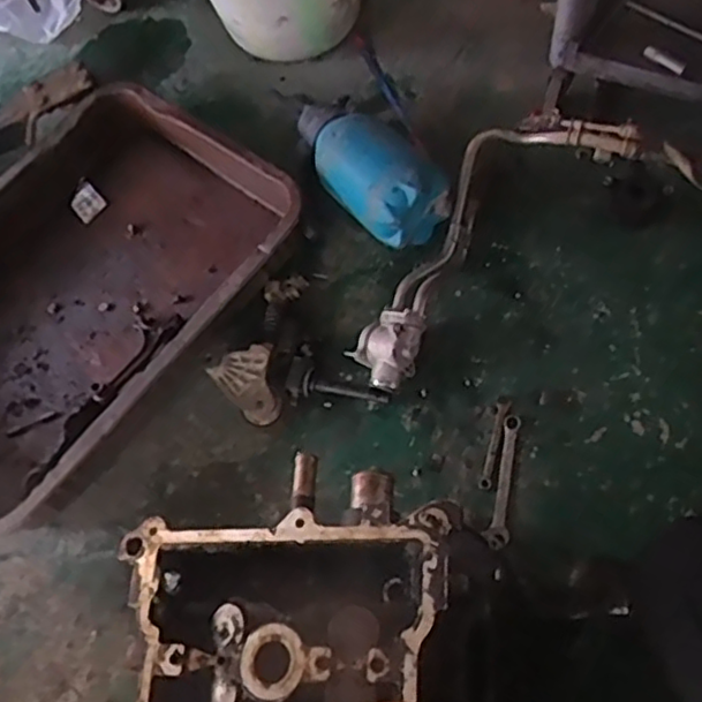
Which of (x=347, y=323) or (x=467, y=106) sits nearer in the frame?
(x=347, y=323)

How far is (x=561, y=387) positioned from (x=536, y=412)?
0.159 feet

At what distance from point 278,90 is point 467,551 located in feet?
2.64

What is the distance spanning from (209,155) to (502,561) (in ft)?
2.40

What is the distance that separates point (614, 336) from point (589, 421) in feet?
0.48

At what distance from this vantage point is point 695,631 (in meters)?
0.48

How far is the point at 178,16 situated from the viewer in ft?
4.08

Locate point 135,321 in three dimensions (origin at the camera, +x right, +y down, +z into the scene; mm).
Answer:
(-317, -44, 1119)

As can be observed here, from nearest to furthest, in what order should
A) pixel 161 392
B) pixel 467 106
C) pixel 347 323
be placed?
pixel 161 392 < pixel 347 323 < pixel 467 106

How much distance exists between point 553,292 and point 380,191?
293mm

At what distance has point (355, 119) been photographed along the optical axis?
3.447 feet

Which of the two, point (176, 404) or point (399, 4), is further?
point (399, 4)

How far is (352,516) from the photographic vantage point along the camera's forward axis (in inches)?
20.52

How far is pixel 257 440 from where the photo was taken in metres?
1.01

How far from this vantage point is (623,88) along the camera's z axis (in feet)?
3.52

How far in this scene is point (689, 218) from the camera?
3.459 feet

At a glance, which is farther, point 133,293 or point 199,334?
point 133,293

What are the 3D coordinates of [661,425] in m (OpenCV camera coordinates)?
(0.423, 0.102, 0.965)

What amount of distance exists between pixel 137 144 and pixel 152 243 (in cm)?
17.8

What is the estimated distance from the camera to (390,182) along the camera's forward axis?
3.260ft

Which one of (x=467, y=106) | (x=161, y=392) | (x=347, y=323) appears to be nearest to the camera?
(x=161, y=392)

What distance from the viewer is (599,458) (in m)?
0.96

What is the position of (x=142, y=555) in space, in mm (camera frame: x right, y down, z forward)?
(-135, 134, 491)
